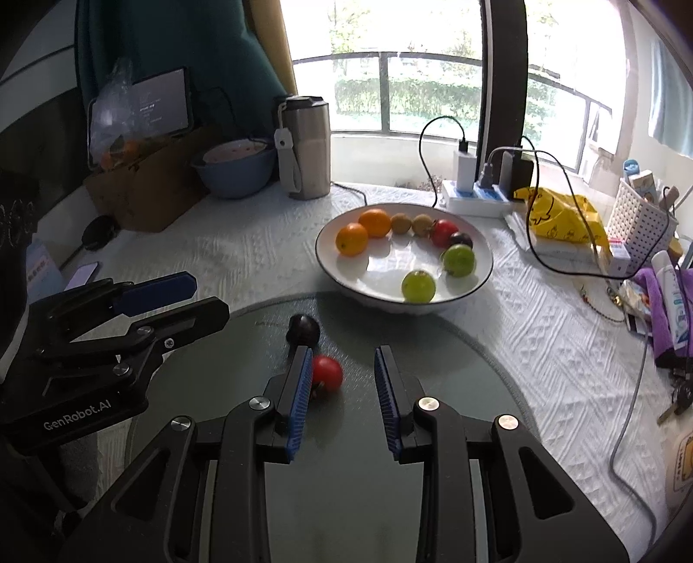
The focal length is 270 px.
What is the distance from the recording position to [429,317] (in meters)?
0.219

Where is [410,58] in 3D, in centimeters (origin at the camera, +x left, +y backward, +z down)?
(-43.8, -122.2, -144.4)

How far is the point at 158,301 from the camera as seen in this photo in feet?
0.456

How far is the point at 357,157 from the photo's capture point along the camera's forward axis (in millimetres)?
1709

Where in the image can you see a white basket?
[640,225]

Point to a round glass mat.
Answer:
(433, 338)

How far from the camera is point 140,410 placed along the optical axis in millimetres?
67

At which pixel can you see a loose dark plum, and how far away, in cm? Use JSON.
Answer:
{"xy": [302, 330], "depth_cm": 19.3}

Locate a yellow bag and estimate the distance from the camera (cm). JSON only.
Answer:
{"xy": [563, 216], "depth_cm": 22.9}

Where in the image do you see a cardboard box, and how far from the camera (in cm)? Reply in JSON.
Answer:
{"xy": [147, 190], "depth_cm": 31.9}

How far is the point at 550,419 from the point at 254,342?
24.7 cm

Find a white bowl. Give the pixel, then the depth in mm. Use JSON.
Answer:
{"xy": [483, 277], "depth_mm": 210}

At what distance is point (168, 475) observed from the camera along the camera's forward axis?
0.043m

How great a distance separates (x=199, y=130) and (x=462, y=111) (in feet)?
5.594

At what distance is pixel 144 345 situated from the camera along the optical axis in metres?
0.085

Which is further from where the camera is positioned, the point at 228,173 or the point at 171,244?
the point at 228,173

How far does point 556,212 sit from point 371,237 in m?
0.236

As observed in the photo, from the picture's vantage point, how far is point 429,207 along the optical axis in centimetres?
30.6

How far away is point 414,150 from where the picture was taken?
1587 mm

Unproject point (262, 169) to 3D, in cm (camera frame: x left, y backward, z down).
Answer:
(13.3, -40.0, -18.9)

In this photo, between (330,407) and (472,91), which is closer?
(330,407)

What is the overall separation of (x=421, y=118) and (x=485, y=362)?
1850mm
